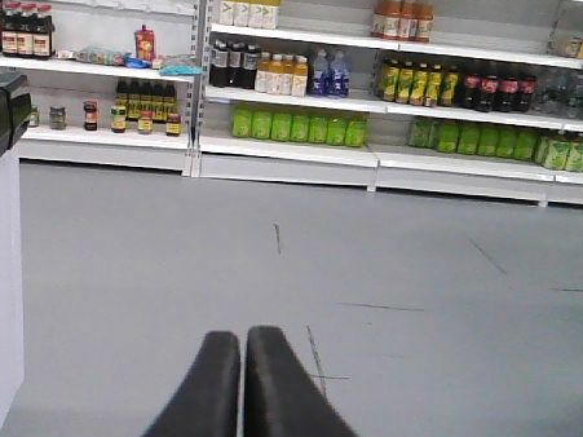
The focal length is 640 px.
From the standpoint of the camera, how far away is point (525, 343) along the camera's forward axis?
203.2 cm

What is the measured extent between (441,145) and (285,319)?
181.9 centimetres

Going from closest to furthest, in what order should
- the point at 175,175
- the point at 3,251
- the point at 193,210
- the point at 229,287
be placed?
the point at 3,251 < the point at 229,287 < the point at 193,210 < the point at 175,175

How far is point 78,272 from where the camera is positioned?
6.637 feet

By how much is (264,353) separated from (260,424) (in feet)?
0.045

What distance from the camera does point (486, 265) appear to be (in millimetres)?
2550

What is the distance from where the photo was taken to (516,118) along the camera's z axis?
3.251m

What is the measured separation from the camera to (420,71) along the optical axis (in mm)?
3149

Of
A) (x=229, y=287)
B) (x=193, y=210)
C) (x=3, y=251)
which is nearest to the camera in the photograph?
(x=3, y=251)

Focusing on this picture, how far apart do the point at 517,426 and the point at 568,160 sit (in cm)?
207.4

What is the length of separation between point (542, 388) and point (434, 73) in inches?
69.84

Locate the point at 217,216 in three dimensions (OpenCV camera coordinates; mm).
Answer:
(-306, -7, 2629)

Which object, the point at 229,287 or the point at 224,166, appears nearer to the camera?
the point at 229,287

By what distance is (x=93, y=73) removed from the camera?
9.356 feet

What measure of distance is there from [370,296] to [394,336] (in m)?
0.237

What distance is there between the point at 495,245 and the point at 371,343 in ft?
3.566

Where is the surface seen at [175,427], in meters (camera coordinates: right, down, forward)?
(-0.015, 0.027, 0.083)

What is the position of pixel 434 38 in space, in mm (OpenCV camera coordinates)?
(731, -926, 3357)

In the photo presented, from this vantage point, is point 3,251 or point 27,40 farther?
point 27,40

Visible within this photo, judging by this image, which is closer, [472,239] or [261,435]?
[261,435]

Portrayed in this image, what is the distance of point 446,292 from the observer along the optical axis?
227.7 cm

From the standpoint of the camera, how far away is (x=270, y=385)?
9.5 centimetres

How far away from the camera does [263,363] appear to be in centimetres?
10.3
